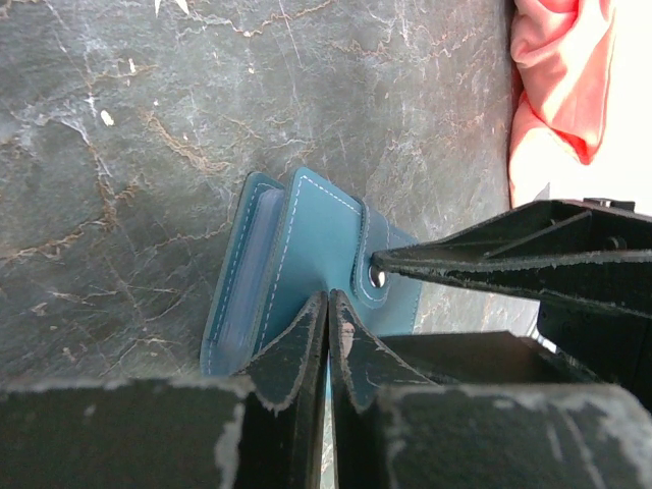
What's the distance from my viewpoint to the card holder seen at (315, 246)? 14.4 centimetres
Which is closest to the camera between the pink cloth seen at (559, 83) and pixel (466, 38)? pixel (466, 38)
Report the depth value at pixel (299, 157). 17.1 centimetres
How far does the camera sit from pixel (46, 201)? 10.1 centimetres
Depth to pixel (208, 201), please. 13.8 centimetres
Which one's further back, pixel (510, 220) or pixel (225, 208)? pixel (510, 220)
Depth of pixel (594, 359) from the viewer? 16.3 centimetres
